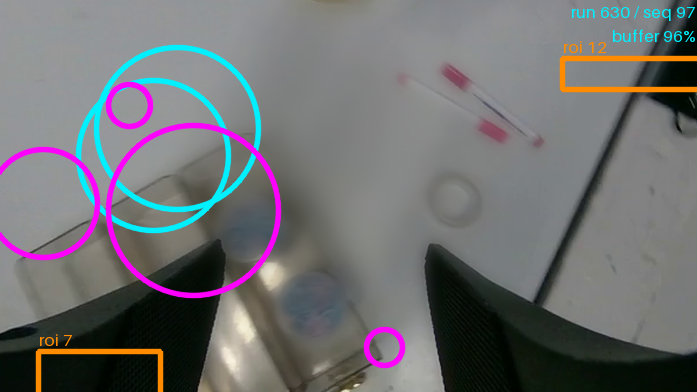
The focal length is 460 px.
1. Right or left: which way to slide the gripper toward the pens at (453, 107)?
right
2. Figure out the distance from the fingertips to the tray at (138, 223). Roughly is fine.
351 millimetres
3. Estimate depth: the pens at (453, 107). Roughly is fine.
452 millimetres
